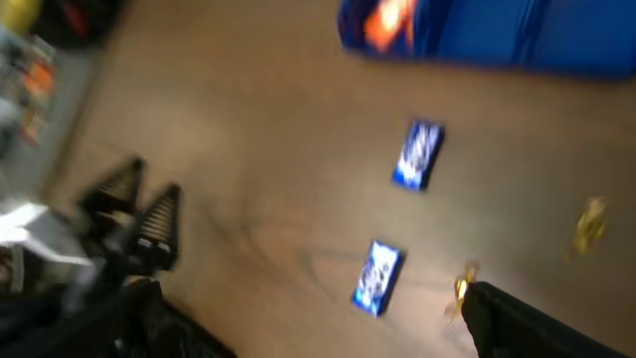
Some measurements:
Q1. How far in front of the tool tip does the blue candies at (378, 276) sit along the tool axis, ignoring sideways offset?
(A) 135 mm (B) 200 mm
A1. B

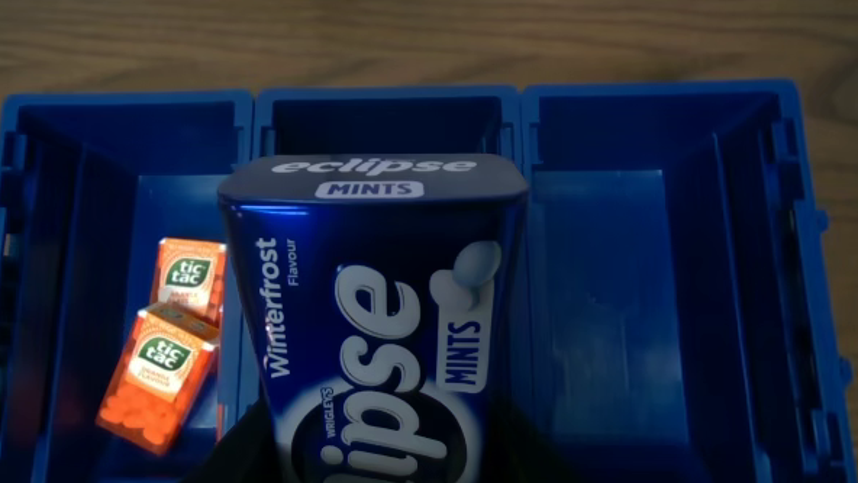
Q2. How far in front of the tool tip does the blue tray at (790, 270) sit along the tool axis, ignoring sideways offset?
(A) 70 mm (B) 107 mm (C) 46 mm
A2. A

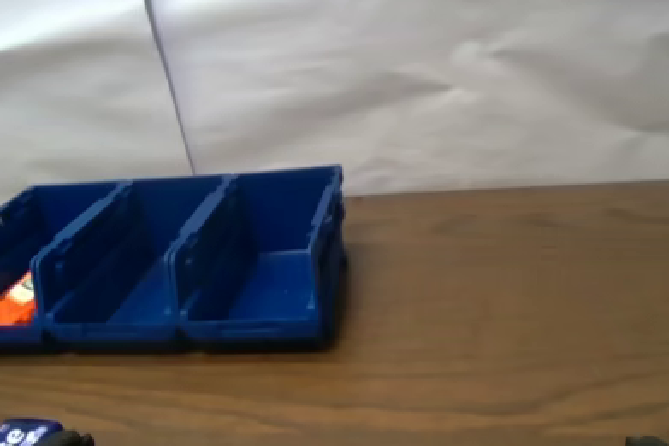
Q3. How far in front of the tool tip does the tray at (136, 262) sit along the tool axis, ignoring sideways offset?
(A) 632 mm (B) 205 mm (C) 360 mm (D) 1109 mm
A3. C

